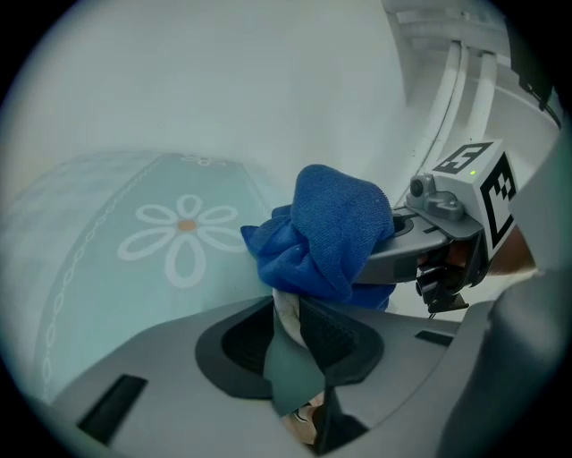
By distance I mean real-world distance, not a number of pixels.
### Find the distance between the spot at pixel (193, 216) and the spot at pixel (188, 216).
In the real scene, the spot at pixel (193, 216) and the spot at pixel (188, 216) are separated by 0.8 cm, point to point.

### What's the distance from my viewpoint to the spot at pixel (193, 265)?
The picture puts the spot at pixel (193, 265) at a depth of 11.5 cm.

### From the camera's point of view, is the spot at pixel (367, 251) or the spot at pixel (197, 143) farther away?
As for the spot at pixel (197, 143) and the spot at pixel (367, 251), the farther away is the spot at pixel (197, 143).

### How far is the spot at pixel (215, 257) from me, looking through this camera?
The spot at pixel (215, 257) has a depth from the camera of 13.4 cm.

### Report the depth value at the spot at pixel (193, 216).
The distance between the lens and the spot at pixel (193, 216) is 16.7 cm.

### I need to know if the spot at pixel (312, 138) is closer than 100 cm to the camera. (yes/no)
yes

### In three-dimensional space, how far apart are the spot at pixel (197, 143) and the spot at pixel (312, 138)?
The segment joining the spot at pixel (197, 143) and the spot at pixel (312, 138) has a length of 46.9 cm.

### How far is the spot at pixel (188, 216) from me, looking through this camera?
Looking through the camera, the spot at pixel (188, 216) is about 16.1 cm away.

